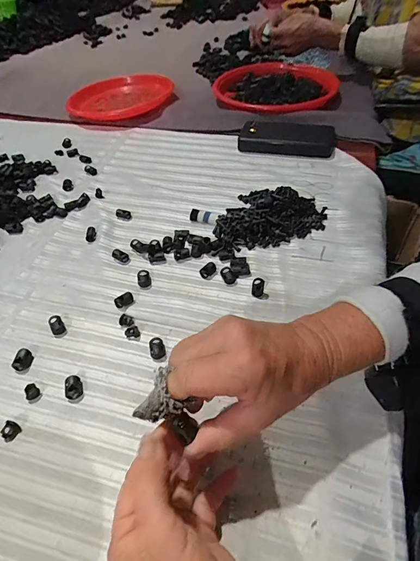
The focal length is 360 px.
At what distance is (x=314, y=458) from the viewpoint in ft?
0.923

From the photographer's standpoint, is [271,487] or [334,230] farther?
[334,230]

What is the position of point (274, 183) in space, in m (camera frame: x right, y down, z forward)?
(0.095, -0.142, 0.526)

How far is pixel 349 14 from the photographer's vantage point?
67.7cm

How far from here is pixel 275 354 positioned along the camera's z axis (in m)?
0.228

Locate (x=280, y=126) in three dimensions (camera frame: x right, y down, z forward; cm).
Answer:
(11.5, -25.1, 58.7)

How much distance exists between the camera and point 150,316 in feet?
1.254

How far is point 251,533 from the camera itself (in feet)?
0.838

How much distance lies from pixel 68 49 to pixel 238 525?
1.142m

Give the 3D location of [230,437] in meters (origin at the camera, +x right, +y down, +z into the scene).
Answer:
(0.013, 0.100, 0.229)

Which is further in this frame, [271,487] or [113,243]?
[113,243]

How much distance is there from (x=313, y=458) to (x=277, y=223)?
0.270 meters

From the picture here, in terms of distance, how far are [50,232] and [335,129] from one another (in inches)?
17.93

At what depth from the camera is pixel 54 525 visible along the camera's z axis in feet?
0.862

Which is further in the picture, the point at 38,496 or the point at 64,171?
the point at 64,171

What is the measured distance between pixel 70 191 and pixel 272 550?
511mm

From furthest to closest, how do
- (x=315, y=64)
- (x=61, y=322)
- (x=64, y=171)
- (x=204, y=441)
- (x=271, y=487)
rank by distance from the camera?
(x=315, y=64)
(x=64, y=171)
(x=61, y=322)
(x=271, y=487)
(x=204, y=441)

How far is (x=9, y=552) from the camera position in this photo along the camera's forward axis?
0.253 m

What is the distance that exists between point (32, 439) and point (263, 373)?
21.9 cm

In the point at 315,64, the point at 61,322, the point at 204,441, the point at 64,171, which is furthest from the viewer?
the point at 315,64

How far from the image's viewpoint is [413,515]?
1.106 feet

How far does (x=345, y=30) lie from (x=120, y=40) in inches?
27.86

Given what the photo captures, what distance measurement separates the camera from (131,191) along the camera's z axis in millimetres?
547
